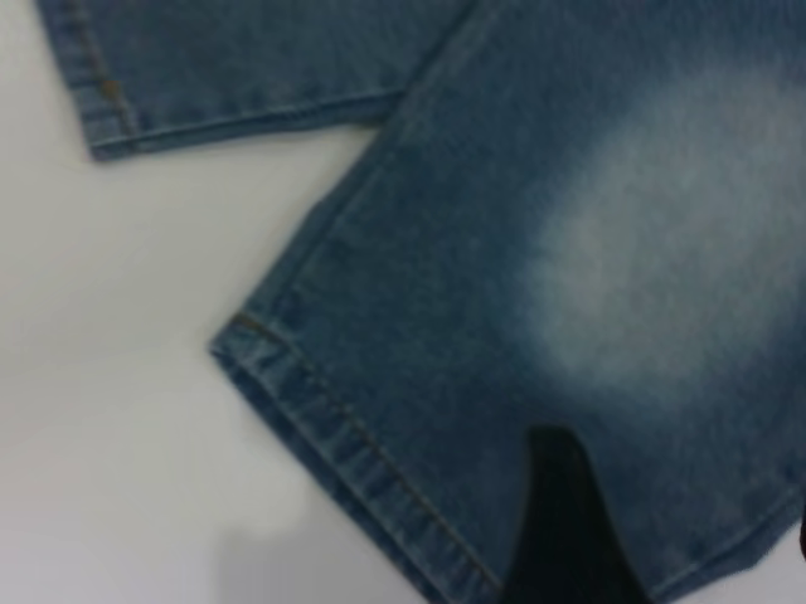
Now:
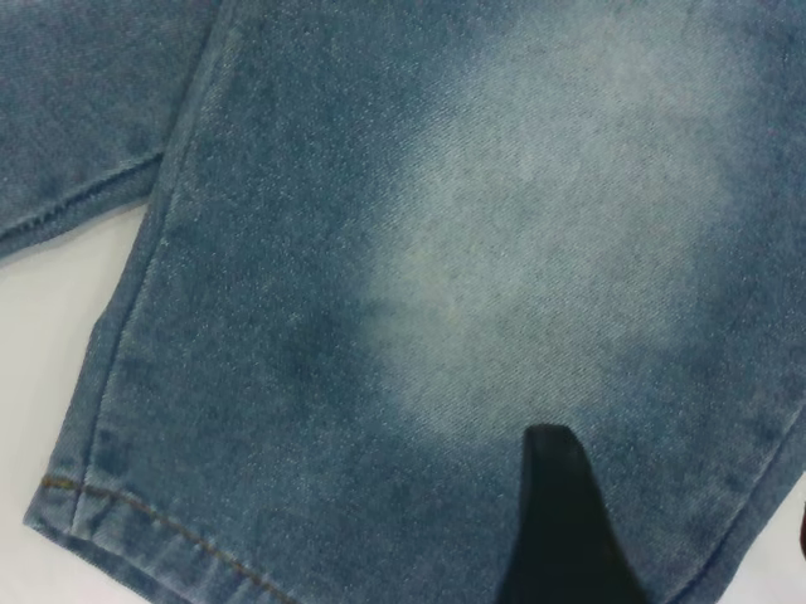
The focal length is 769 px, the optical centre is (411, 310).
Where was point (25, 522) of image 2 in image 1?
[209, 347]
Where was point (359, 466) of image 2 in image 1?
[491, 379]
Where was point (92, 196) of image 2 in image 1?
[342, 108]
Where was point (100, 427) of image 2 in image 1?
[293, 288]
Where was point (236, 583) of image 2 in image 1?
[357, 447]
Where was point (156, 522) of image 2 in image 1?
[310, 379]
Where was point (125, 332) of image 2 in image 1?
[339, 218]
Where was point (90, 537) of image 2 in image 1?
[257, 374]
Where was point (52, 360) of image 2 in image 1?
[268, 225]
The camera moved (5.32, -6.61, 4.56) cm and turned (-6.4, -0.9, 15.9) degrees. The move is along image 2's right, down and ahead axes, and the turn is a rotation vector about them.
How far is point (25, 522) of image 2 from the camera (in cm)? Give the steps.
Match in image 1: (209, 347)
Lens distortion: small
With the camera's turn undone = (209, 347) rotated by (6.4, 0.9, -15.9) degrees = (228, 314)
Parallax in y = 314 - 522 = -208 px
Pixels from centre = 314 - 310 = 4 px
Depth = (focal length * move down - pixels from centre * move ahead) / parallax = (769 * (-6.61) - 4 * 4.56) / (-208) = (-5083.09 - 18.24) / (-208) = -5101.33 / (-208) = 24.5 cm
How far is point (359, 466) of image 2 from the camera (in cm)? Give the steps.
Match in image 1: (491, 379)
Lens distortion: small
With the camera's turn undone = (491, 379) rotated by (6.4, 0.9, -15.9) degrees = (507, 268)
Parallax in y = 268 - 466 = -198 px
Pixels from centre = 268 - 310 = -42 px
Depth = (focal length * move down - pixels from centre * move ahead) / parallax = (769 * (-6.61) - (-42) * 4.56) / (-198) = (-5083.09 - (-191.52)) / (-198) = -4891.57 / (-198) = 24.7 cm
